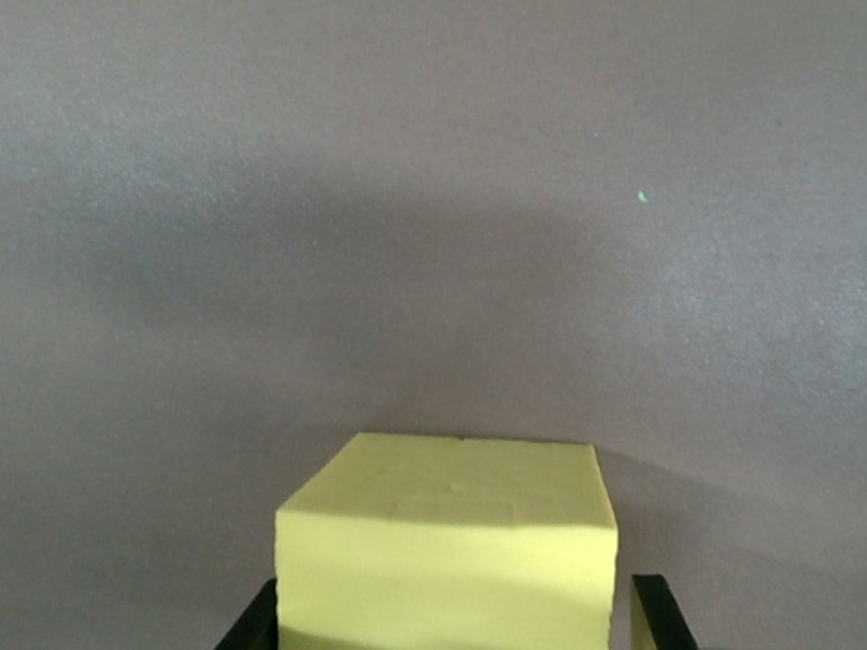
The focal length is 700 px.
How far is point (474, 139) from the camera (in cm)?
17.3
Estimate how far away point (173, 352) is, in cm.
18.2
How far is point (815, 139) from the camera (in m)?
0.17
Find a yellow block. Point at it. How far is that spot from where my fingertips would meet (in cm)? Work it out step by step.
Where the fingertips would meet: at (466, 600), depth ~ 16.4 cm
Yellow block: at (446, 568), depth ~ 12.2 cm
Forward = object depth - fingertip depth = 12.2 - 16.4 = -4.2 cm
Right of the fingertips ~ -0.1 cm
Down from the fingertips ~ -2.1 cm
Total distance = sqrt(forward**2 + right**2 + down**2) = sqrt((-4.2)**2 + (-0.1)**2 + (-2.1)**2) = 4.7 cm
